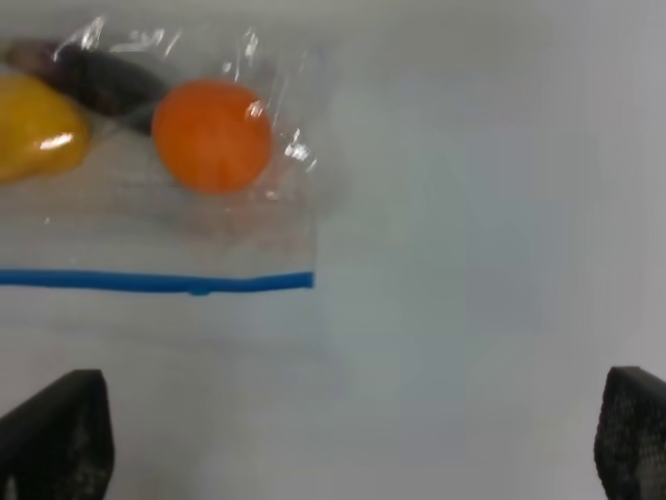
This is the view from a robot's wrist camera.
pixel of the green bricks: no green bricks in this image
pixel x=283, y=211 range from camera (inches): 18
